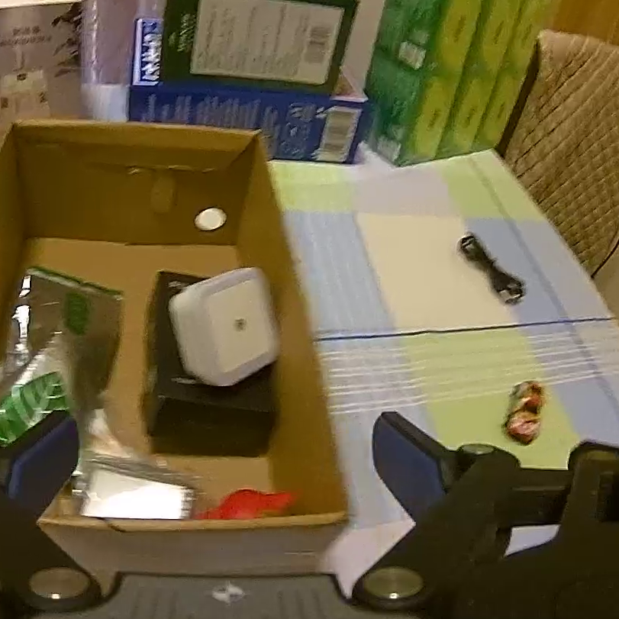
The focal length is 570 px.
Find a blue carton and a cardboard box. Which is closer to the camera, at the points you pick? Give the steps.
Blue carton: pixel (299, 124), depth: about 64.6 cm
Cardboard box: pixel (252, 14), depth: about 54.3 cm
Depths: 54.3 < 64.6
Closer to the camera: cardboard box
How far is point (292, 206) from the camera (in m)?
0.620
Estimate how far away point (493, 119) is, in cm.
75.7
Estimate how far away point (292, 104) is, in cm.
62.6
